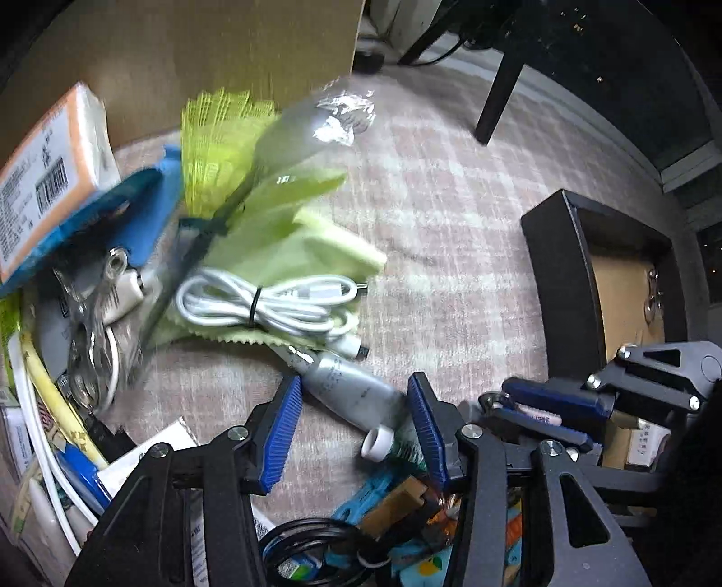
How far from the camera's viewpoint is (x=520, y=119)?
203 millimetres

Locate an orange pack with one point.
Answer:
(41, 180)

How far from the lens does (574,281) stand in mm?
125

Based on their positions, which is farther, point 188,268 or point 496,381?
point 496,381

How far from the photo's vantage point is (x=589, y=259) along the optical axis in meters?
0.118

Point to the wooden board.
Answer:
(181, 58)

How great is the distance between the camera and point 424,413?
9.1 cm

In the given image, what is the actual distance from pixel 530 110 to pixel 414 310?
0.293 meters

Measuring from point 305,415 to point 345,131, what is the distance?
0.128 meters

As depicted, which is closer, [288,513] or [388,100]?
[288,513]

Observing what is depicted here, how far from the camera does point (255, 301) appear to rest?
0.368 ft

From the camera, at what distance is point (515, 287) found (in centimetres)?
15.6

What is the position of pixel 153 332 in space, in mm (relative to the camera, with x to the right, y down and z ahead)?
(-94, 13, 102)

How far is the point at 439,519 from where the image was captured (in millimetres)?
100

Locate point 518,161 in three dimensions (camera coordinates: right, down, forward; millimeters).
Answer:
(137, -123, 184)

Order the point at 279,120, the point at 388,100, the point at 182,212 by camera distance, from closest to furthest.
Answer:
the point at 279,120
the point at 182,212
the point at 388,100

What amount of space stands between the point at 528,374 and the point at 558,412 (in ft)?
0.167

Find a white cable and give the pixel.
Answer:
(270,303)

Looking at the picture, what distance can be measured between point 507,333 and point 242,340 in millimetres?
145

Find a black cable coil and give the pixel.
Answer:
(311, 536)

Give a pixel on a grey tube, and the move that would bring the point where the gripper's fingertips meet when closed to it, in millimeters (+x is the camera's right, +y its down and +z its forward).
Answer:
(353, 392), offset (-2, 3, -13)

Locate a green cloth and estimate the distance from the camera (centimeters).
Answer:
(311, 253), 12.4 centimeters

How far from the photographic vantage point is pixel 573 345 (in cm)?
12.8
